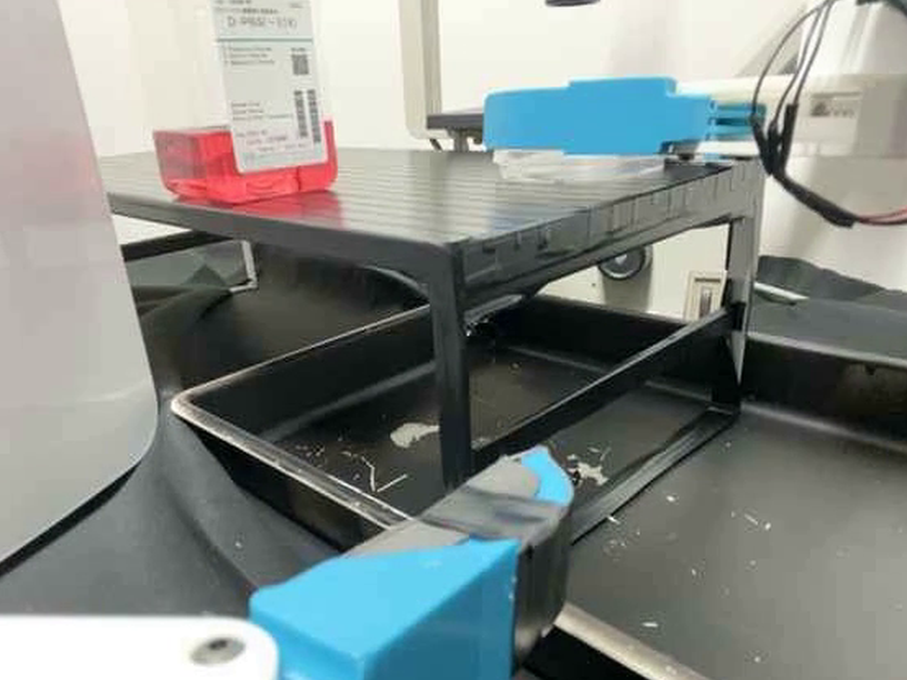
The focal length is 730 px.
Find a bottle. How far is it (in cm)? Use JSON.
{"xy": [233, 76], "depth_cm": 36.0}
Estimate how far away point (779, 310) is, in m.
0.665
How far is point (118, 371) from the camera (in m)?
0.432
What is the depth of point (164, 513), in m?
0.401
